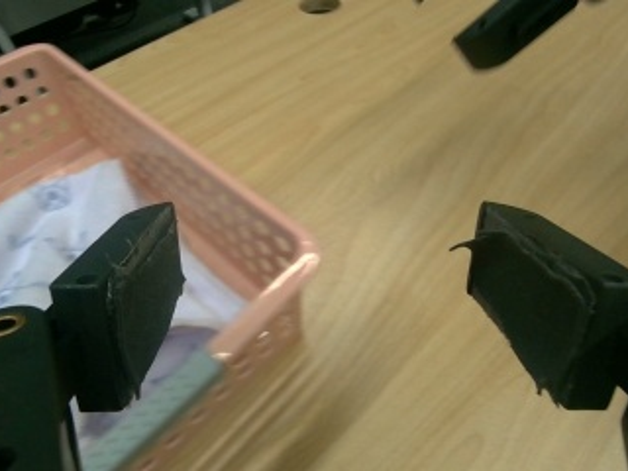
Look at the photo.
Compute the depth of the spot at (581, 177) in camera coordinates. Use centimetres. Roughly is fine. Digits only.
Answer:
32
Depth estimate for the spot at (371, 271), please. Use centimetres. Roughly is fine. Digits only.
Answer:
27
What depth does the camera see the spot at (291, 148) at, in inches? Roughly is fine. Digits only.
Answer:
14
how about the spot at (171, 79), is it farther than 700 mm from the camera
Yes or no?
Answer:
No
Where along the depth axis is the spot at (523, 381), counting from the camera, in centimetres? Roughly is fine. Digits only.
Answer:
23
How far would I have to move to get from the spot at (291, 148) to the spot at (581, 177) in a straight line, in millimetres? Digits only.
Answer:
219
